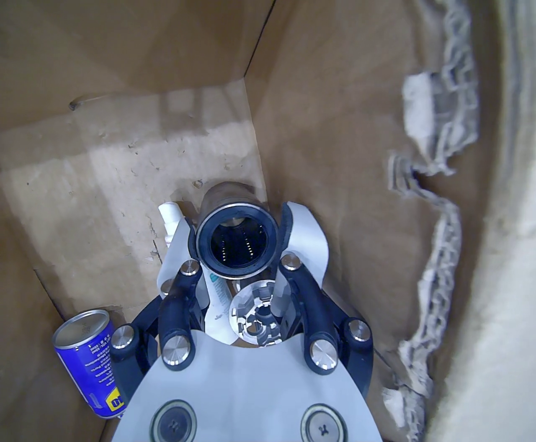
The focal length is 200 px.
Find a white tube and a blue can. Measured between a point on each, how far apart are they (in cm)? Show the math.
White tube: at (171, 216), depth ≈ 16.5 cm
Blue can: at (90, 359), depth ≈ 15.8 cm
Offset across the image ≈ 13.2 cm
Depth offset = 16.5 - 15.8 = 0.7 cm
Straight-line distance = √(offset across the image² + depth offset²) = √(13.2² + 0.7²) = 13.2 cm
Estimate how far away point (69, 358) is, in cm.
15.3
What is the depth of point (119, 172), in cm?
16.4
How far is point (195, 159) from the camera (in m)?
0.172
